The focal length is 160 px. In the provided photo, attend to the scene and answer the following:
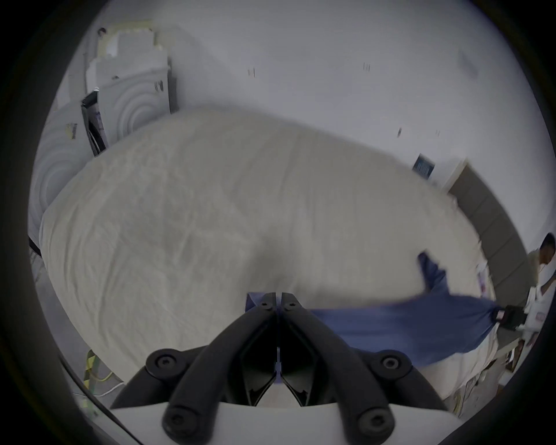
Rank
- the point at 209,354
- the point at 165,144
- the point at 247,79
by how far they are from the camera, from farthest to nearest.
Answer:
1. the point at 247,79
2. the point at 165,144
3. the point at 209,354

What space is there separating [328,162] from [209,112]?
770 mm

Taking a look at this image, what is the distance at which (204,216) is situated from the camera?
30.5cm

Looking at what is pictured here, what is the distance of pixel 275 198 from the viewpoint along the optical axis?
37.1 cm

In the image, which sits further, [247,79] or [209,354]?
[247,79]

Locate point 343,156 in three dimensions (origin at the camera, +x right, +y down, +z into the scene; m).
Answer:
(0.276, -0.283, 0.628)

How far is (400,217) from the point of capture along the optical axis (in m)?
0.436

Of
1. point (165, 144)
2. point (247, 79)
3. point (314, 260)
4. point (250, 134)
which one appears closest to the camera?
point (314, 260)

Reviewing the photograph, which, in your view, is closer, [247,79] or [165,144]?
[165,144]

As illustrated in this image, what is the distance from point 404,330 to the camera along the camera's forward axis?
0.702ft

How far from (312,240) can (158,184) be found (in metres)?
0.393

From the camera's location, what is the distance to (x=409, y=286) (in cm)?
28.5

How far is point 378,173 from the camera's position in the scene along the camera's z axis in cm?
60.2

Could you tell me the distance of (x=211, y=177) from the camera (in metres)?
0.380

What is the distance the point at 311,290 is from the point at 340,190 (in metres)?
0.306

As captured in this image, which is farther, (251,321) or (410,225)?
(410,225)

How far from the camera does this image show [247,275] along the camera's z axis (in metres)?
0.253

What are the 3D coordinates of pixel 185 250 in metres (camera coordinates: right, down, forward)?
(-0.161, 0.048, 0.255)

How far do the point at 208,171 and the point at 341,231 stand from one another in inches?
14.20

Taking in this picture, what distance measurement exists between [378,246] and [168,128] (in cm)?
92.7

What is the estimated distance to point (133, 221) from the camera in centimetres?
26.0

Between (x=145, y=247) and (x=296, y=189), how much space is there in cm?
36.3

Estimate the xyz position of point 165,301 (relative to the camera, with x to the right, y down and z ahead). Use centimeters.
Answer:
(-17.3, 12.1, 19.4)
